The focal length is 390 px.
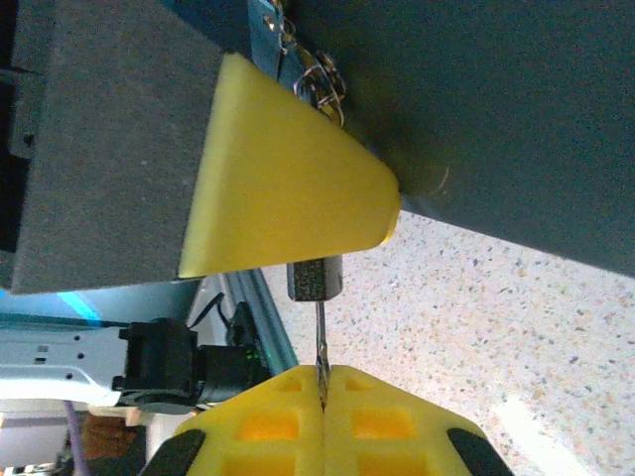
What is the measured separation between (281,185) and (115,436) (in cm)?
346.7

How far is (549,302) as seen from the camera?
191 mm

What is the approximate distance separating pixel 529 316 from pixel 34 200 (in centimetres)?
21.0

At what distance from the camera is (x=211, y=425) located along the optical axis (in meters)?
0.07

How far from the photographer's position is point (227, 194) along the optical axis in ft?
0.19

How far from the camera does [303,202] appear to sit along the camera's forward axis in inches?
2.52

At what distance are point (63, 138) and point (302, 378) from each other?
62 millimetres

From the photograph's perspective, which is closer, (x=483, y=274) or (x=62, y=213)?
(x=62, y=213)

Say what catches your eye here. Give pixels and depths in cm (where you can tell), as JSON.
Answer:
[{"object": "key", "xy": [319, 338]}, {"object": "small dark-grey padlock", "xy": [315, 279], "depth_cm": 8.6}]

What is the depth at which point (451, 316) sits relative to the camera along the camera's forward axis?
0.24 m

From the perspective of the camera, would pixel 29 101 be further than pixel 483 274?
No

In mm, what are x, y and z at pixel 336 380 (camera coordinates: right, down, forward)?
(4, 29, 81)

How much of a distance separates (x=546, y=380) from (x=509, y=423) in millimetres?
31

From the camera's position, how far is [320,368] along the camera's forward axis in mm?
86

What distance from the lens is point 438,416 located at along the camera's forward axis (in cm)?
6.6

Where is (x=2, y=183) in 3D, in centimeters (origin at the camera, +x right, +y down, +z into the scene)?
(-6.2, -1.1, 7.5)

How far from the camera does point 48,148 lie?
0.196 feet

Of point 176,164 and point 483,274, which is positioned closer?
point 176,164
